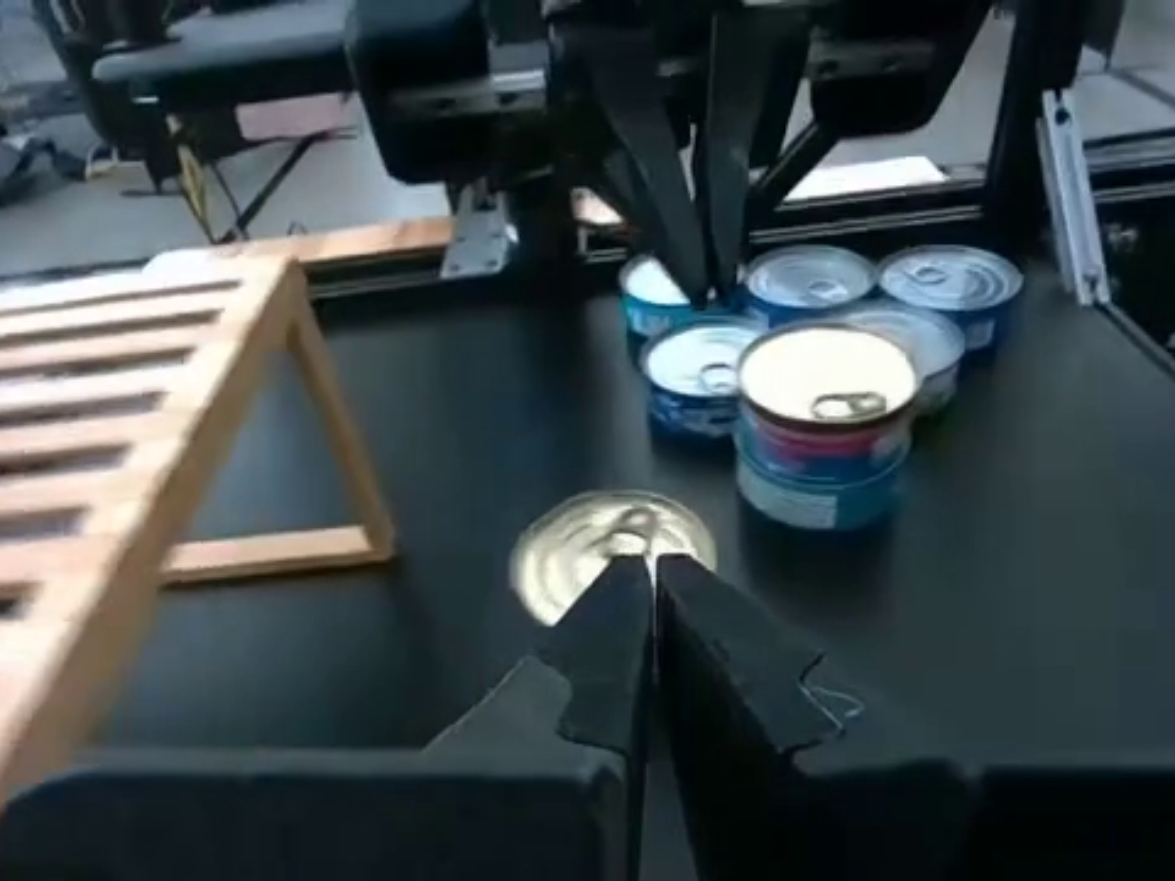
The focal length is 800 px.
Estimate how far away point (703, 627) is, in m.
0.08
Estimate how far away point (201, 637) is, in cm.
39.5
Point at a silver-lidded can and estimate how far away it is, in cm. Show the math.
Position in the image: (608, 524)
Endpoints: (510, 578), (693, 515)
Span in pixels = √((693 - 510)² + (578 - 515)²) = 194 px
Real span ≈ 8.6 cm
Distance = focal length × real span / span in pixels = 800 × 8.6 / 194 = 35.5 cm
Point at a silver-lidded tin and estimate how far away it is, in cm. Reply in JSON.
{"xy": [933, 341], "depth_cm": 45.0}
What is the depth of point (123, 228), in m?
3.06
